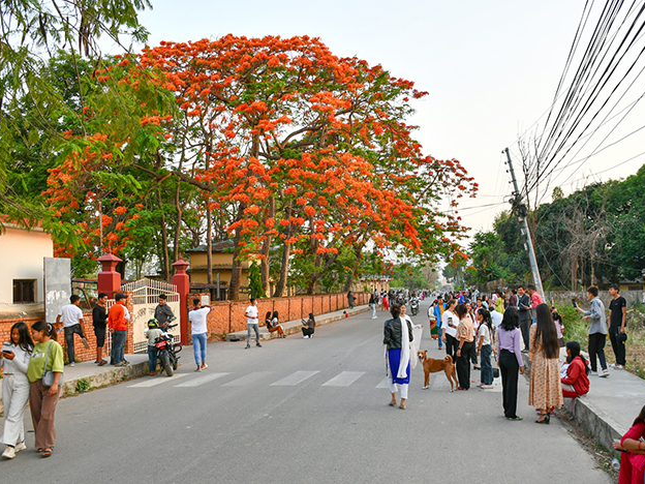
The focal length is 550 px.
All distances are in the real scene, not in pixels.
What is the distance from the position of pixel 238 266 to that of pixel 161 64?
10.8 meters

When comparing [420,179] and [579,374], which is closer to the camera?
[579,374]

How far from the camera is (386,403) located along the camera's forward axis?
8.97 meters

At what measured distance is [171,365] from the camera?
13319mm

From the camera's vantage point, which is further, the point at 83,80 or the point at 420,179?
the point at 420,179

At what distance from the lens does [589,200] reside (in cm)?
4281

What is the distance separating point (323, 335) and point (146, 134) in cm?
1548

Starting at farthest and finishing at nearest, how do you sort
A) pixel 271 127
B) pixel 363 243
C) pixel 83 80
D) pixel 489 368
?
pixel 363 243, pixel 271 127, pixel 489 368, pixel 83 80

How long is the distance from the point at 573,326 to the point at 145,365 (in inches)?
588

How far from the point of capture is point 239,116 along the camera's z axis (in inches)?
917

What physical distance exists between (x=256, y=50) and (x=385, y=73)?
19.2 ft

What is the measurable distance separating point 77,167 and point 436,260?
94.1 ft

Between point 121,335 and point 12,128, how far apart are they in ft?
20.1

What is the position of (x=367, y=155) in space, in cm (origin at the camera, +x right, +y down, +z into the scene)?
(225, -429, 2733)

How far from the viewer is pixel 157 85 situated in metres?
8.27

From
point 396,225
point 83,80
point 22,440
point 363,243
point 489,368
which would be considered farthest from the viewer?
point 363,243

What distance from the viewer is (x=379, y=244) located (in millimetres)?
27075

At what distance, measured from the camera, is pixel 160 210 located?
27.3 metres

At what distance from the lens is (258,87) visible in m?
22.8

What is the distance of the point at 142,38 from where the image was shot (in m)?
8.34

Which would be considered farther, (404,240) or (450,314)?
(404,240)

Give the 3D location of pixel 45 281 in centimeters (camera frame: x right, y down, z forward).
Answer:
(-659, 95, 1366)

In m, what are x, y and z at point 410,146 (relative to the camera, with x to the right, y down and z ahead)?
(4.59, -4.96, 28.37)
